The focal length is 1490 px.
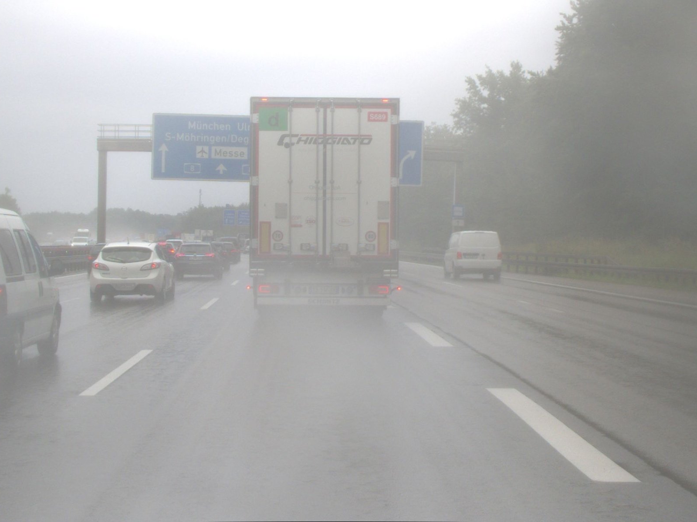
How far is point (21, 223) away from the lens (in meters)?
16.7

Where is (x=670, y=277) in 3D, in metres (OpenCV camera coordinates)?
(12.87, 0.65, 59.87)

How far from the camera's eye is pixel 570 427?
12206 millimetres

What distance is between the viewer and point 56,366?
1548cm

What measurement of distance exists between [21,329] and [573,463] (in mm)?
7313

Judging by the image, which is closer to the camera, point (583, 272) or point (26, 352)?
point (26, 352)

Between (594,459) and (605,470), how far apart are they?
0.41 m

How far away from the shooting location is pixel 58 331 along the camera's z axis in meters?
15.6

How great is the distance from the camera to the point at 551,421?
12.6 m

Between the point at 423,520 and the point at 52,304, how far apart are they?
32.2ft

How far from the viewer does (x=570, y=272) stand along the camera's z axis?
7635 cm

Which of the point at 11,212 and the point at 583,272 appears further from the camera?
the point at 583,272

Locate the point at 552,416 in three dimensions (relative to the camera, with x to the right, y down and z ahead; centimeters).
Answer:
(175, 134, 1289)

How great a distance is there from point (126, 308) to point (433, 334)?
506 inches

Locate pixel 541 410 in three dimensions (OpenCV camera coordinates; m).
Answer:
(1.72, 1.33, 13.36)

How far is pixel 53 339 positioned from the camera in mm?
18162

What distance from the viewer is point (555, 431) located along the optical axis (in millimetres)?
11908

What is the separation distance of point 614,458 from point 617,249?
69.6m

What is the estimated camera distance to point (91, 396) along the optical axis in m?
14.2

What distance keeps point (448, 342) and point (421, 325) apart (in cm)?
384
